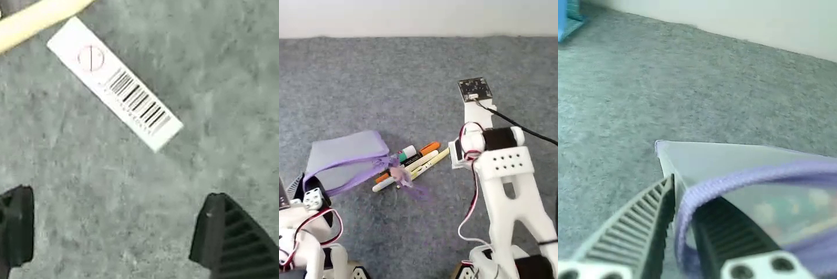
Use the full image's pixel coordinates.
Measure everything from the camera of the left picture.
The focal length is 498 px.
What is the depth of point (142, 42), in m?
0.197
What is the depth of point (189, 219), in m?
0.206
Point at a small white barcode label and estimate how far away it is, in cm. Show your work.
Location: (115, 83)
Edge pixels: (59, 29), (170, 139)
Apparent size = √((170 − 59)² + (139 − 29)²) = 156 px
Real size ≈ 5.8 cm
Distance from the camera = focal length × real size ÷ apparent size = 498 × 5.8 ÷ 156 = 18.5 cm
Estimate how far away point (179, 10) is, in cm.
19.5
